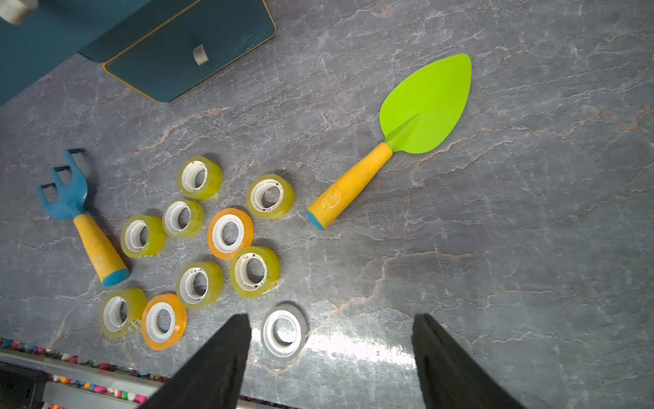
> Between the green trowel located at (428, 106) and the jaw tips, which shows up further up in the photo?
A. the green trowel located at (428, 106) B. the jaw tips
A
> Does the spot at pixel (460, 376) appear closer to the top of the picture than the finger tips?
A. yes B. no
B
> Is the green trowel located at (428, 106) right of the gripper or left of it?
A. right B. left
A
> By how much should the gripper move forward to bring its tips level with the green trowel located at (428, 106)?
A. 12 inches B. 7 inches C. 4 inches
B
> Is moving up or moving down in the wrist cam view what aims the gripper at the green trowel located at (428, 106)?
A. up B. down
A
